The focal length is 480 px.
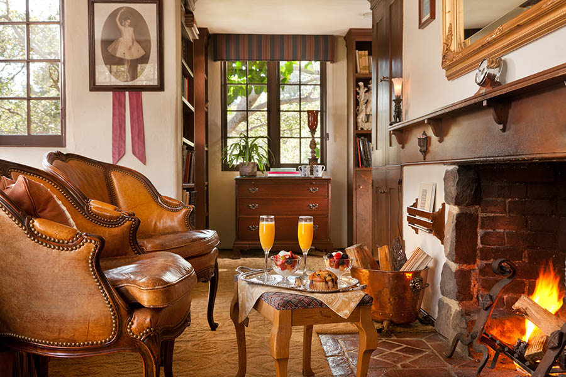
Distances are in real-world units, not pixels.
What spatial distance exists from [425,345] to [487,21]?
1.64 m

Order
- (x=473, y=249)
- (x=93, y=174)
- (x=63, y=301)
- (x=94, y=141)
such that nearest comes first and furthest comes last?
(x=63, y=301)
(x=473, y=249)
(x=93, y=174)
(x=94, y=141)

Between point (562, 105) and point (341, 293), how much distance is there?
96 centimetres

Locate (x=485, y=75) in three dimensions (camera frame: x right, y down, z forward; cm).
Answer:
(87, -49, 208)

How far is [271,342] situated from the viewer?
169 centimetres

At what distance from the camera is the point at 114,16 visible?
3826mm

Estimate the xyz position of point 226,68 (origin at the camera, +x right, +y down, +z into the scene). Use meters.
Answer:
(-0.71, -1.49, 5.95)

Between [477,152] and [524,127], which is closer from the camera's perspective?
[524,127]

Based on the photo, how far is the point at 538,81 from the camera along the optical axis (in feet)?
4.98

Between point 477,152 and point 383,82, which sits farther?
point 383,82

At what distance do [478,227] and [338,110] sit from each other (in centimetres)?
362

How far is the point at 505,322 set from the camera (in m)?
2.40

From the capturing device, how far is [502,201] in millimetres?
2451

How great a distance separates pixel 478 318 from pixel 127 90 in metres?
3.06

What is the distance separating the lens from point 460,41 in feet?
8.07

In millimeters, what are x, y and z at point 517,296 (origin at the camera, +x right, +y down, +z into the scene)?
(1193, 549, 2443)

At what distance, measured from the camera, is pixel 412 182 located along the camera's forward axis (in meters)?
3.29

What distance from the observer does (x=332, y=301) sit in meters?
1.70

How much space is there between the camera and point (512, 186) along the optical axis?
2422mm

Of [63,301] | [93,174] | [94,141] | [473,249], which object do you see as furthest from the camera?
[94,141]

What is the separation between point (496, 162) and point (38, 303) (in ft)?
6.06

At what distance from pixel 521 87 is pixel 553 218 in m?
1.08

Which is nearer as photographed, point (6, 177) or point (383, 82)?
point (6, 177)
